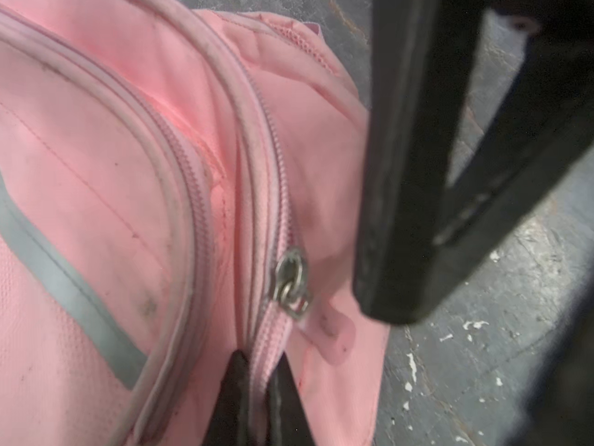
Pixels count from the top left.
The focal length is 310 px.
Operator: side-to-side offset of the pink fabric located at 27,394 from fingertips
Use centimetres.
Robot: I'd say 7.3cm left.
